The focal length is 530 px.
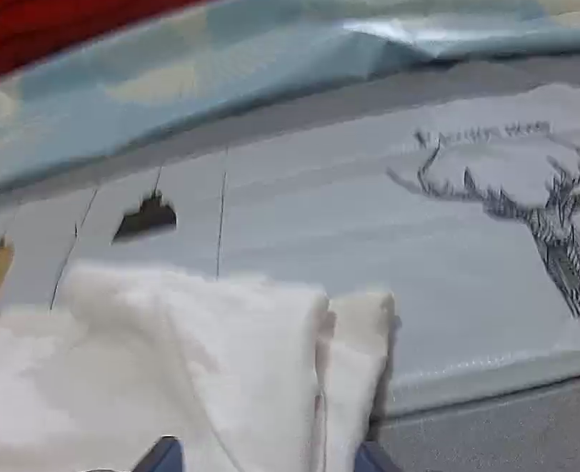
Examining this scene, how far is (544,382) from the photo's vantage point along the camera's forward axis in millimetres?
241

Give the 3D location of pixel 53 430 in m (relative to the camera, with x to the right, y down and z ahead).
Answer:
(-0.116, 0.092, 0.230)

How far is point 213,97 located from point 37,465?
447mm

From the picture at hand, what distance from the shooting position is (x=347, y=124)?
494 millimetres

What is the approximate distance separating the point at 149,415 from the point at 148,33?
59.3cm

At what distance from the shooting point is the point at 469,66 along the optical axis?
0.553m

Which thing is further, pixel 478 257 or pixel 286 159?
pixel 286 159

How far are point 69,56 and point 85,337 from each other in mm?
550

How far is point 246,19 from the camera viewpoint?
2.216 feet

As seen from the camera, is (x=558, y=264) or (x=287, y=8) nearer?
(x=558, y=264)

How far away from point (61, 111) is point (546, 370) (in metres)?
0.621

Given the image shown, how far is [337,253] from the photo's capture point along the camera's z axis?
35.2 centimetres

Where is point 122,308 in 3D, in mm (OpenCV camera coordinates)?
(-88, 37, 271)

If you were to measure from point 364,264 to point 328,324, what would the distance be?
0.082 m

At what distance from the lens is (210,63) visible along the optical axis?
0.624 metres

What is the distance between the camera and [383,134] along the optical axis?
1.532 ft

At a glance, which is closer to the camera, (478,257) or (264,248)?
(478,257)

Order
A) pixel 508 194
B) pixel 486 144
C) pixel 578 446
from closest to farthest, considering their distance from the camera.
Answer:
pixel 578 446 < pixel 508 194 < pixel 486 144

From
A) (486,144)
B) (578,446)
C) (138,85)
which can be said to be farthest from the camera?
(138,85)

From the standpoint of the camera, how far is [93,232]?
1.443 feet

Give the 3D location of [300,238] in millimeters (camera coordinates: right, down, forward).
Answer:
(7, 2, 371)

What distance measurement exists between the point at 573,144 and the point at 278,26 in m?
0.413

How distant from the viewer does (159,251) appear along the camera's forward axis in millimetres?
396
